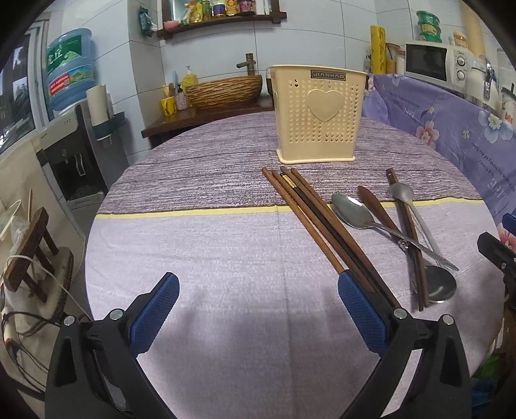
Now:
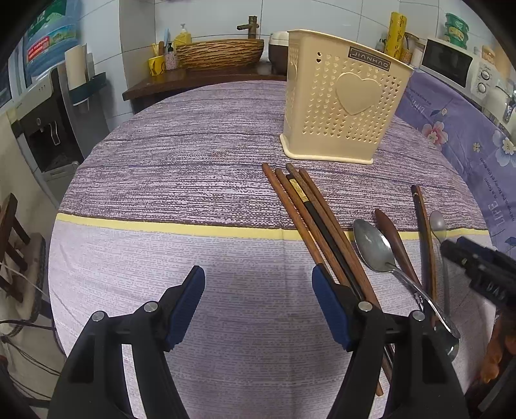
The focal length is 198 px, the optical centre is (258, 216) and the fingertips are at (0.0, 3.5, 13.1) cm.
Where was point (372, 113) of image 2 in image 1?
[342, 117]
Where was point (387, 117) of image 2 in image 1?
[356, 118]
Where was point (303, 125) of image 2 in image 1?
[289, 136]
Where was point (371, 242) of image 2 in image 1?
[351, 209]
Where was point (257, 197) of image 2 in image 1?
[258, 189]
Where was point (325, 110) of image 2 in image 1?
[303, 121]
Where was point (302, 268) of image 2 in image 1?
[292, 228]
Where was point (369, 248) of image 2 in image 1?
[349, 213]
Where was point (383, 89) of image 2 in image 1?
[345, 95]
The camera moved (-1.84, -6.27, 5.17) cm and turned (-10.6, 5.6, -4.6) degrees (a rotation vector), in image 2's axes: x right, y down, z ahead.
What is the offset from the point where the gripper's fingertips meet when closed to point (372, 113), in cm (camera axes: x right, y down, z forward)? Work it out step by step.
Match in image 1: (342, 117)
Lens distortion: too large to triangulate
Depth ≈ 17.9 cm
Right of the camera ≈ 13.3 cm
Down from the camera ≈ -11.9 cm
From the fingertips = (right, down, depth) - fingertips = (13.3, -11.9, 17.9) - (0.0, 3.5, 13.1) = (13.3, -15.4, 4.8) cm
If I closed now, would that point be between the fingertips? no
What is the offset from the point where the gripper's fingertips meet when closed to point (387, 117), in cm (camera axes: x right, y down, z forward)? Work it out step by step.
Match in image 1: (356, 118)
Lens distortion: too large to triangulate
Depth ≈ 18.0 cm
Right of the camera ≈ 15.6 cm
Down from the camera ≈ -12.0 cm
From the fingertips = (right, down, depth) - fingertips = (15.6, -12.0, 18.0) - (0.0, 3.5, 13.1) = (15.6, -15.5, 4.9) cm
If I closed now, would that point be between the fingertips? no
